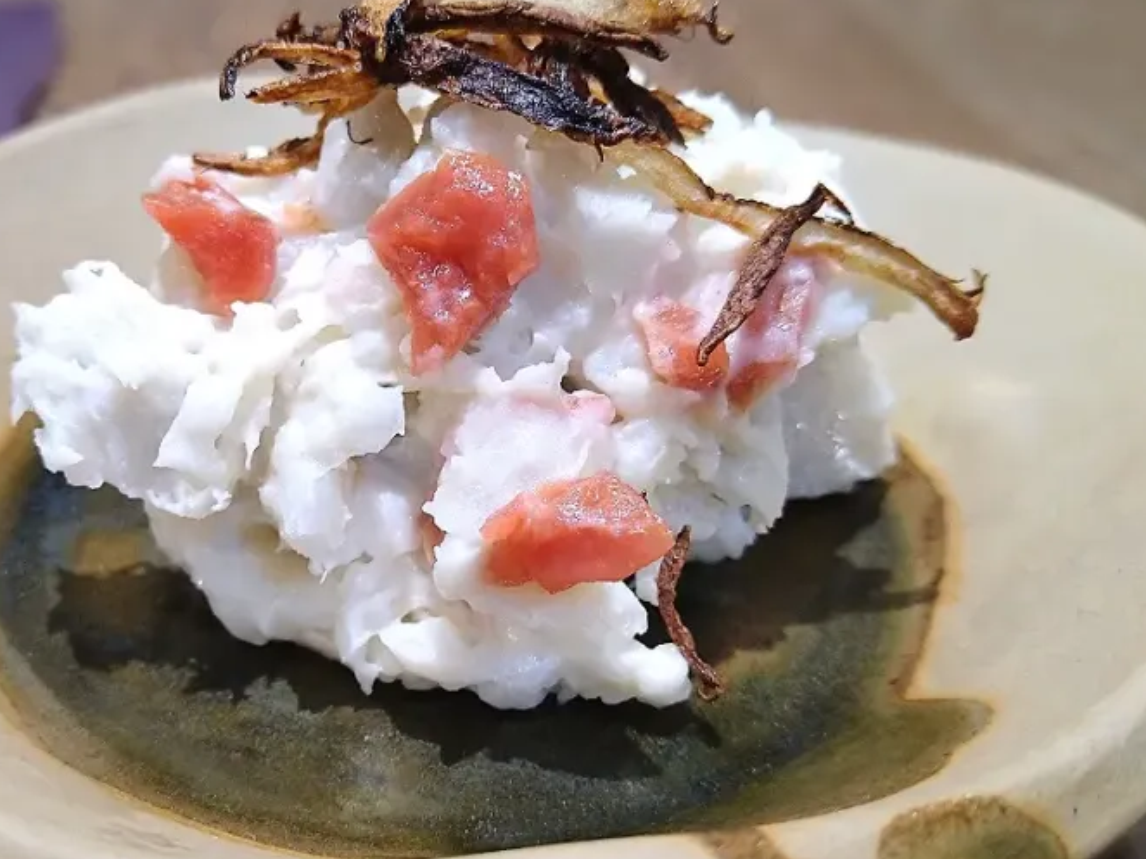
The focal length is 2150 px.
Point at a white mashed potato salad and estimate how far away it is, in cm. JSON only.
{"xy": [471, 426], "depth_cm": 18.9}
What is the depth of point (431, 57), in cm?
19.2
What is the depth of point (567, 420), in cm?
18.9
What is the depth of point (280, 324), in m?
0.19
